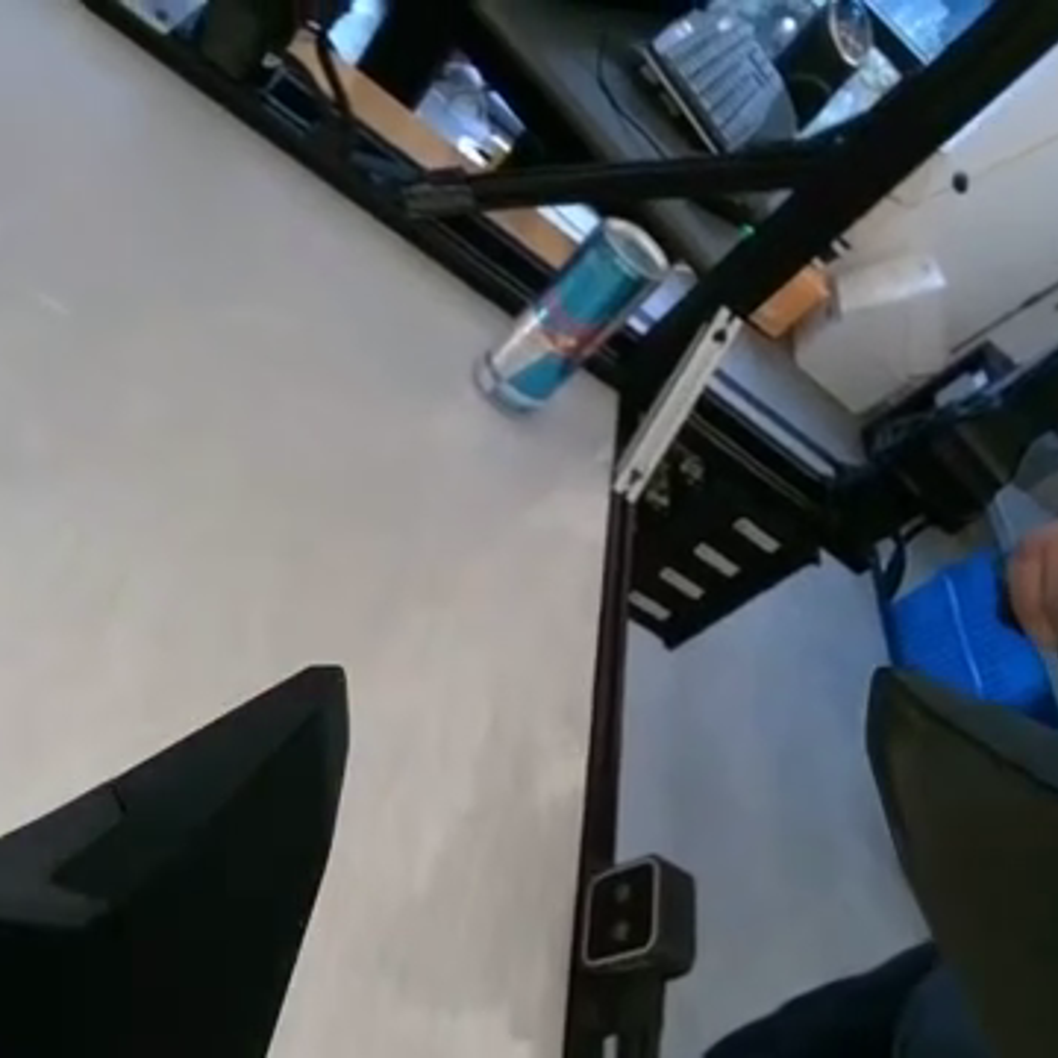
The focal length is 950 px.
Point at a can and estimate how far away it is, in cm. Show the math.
Location: (609, 277)
Endpoints: (497, 401), (644, 237)
Size in the image = √((644 - 497)² + (401 - 237)²) = 220 px
True size ≈ 13.8 cm
Depth = focal length · true size / size in the image = 950 · 13.8 / 220 = 59.6 cm
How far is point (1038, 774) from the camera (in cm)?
7.6
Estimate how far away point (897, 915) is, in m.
2.010
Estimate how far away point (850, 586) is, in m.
2.714
